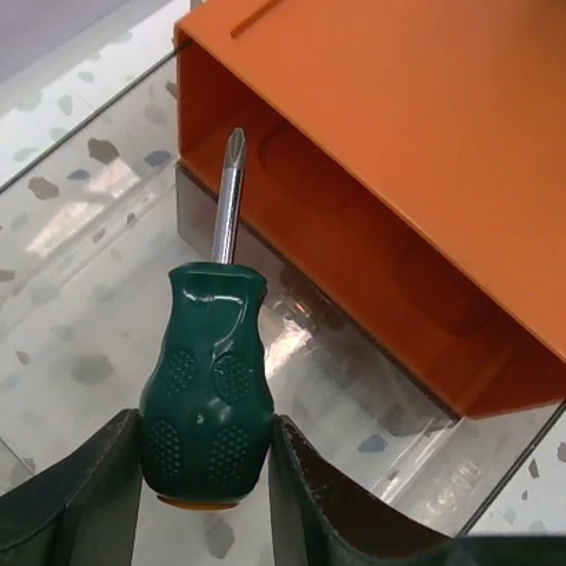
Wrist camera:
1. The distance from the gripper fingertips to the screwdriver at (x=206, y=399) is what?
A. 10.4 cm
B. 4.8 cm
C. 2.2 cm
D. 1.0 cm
C
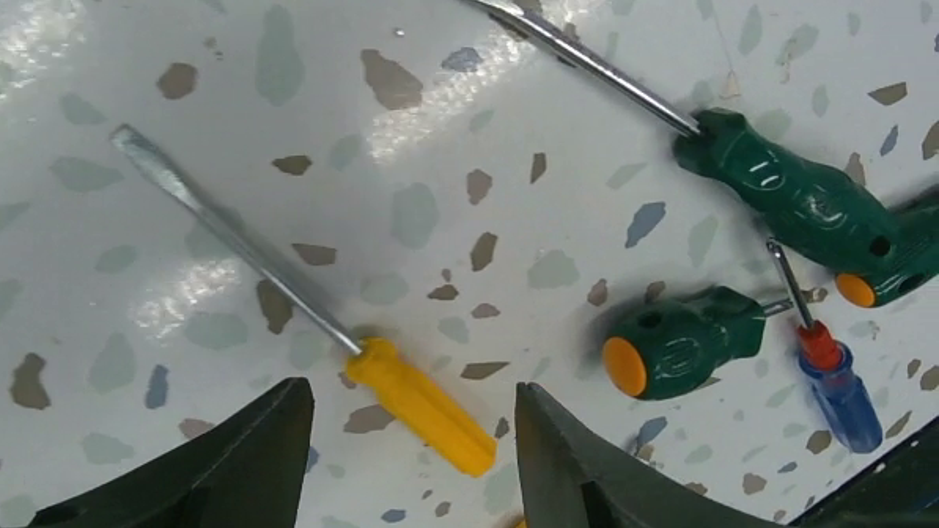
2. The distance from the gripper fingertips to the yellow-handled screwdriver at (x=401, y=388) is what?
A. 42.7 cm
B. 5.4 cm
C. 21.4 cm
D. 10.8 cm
B
